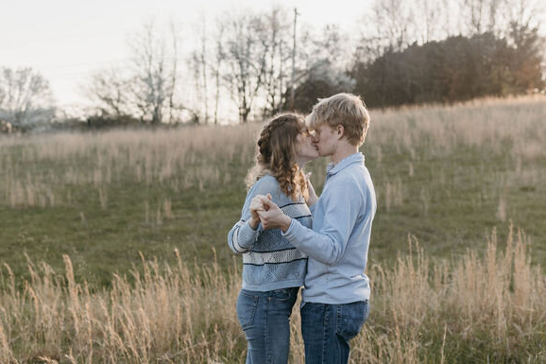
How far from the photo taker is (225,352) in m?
5.81

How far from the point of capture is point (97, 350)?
19.3 ft

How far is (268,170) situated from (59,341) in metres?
3.84

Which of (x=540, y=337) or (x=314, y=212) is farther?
(x=540, y=337)

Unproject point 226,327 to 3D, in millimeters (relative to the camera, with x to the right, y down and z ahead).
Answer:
(-465, 1448, 6387)

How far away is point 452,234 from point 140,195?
27.4 feet

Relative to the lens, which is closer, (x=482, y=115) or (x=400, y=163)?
(x=400, y=163)

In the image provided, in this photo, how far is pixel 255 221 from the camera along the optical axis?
2928 millimetres

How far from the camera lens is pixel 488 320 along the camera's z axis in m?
6.29

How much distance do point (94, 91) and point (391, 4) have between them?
26435 mm

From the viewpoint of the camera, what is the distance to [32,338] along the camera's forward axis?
630cm

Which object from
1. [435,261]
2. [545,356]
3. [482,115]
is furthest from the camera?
[482,115]

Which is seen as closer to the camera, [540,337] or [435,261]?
[540,337]

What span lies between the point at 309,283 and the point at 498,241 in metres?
10.2

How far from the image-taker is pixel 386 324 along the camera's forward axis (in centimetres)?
652

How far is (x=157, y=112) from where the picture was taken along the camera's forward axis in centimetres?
4667

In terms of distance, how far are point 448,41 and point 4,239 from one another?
39.2 metres

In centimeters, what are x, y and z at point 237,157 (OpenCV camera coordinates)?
(-116, -79, 2108)

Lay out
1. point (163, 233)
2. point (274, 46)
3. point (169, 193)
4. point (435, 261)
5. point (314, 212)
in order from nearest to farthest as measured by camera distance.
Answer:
1. point (314, 212)
2. point (435, 261)
3. point (163, 233)
4. point (169, 193)
5. point (274, 46)

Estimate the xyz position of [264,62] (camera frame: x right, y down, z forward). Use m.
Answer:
(-0.56, -8.11, 44.47)

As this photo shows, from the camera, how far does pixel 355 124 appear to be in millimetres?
3145

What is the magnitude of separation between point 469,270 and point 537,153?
13356mm

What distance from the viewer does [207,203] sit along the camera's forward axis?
16276 mm
